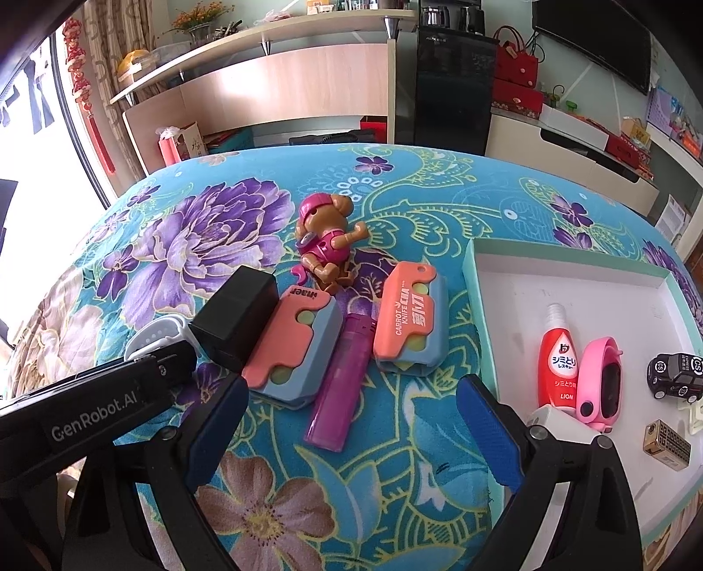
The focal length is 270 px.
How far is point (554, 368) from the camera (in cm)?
11.4
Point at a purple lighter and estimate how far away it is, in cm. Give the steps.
Position in the image: (338, 397)
Endpoints: (324, 375), (360, 387)
Size in pixels = √((360 − 324)² + (387 − 375)²) = 38 px
True size ≈ 2.0 cm
Depth = focal length × true size / size in pixels = 270 × 2.0 / 38 = 14.2 cm
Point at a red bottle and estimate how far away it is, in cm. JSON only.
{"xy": [557, 367], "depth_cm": 11.3}
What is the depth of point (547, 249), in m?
0.159
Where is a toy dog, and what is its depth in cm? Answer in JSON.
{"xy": [323, 238], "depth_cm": 18.1}
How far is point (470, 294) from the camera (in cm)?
16.0
